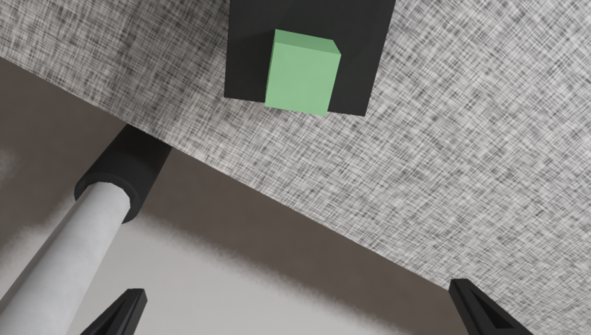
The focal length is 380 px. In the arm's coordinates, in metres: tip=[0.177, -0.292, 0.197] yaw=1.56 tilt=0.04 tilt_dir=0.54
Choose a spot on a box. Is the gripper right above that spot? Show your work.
Box: at (311, 19)
Spot straight below the gripper: (285, 68)
Offset right in the image ≈ 0.027 m
Offset up in the image ≈ 0.029 m
Image right, in the arm's axes = (cos(yaw), sin(yaw)) = (cos(1.56), sin(1.56)) = (0.011, 1.000)
Image up, in the arm's axes = (-sin(yaw), cos(yaw)) = (-1.000, 0.011)
Move = offset right * image right + offset up * image up = 0.027 * (0.011, 1.000) + 0.029 * (-1.000, 0.011) = (-0.029, 0.027) m
Target = tip + move = (0.177, -0.292) + (-0.029, 0.027) = (0.148, -0.265) m
Length of the move = sqrt((-0.029)^2 + 0.027^2) = 0.040 m
Lined up (within 0.02 m)? 0.040 >= 0.02, so no
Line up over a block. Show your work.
Block: at (302, 72)
Spot straight below the gripper: (285, 68)
Offset right in the image ≈ 0.014 m
Offset up in the image ≈ -0.004 m
Image right, in the arm's axes = (cos(yaw), sin(yaw)) = (cos(1.56), sin(1.56)) = (0.011, 1.000)
Image up, in the arm's axes = (-sin(yaw), cos(yaw)) = (-1.000, 0.011)
Move = offset right * image right + offset up * image up = 0.014 * (0.011, 1.000) + (-0.004) * (-1.000, 0.011) = (0.004, 0.014) m
Target = tip + move = (0.177, -0.292) + (0.004, 0.014) = (0.181, -0.278) m
Length of the move = sqrt(0.004^2 + 0.014^2) = 0.015 m
Lined up before moving (within 0.02 m)? 0.015 < 0.02, so yes
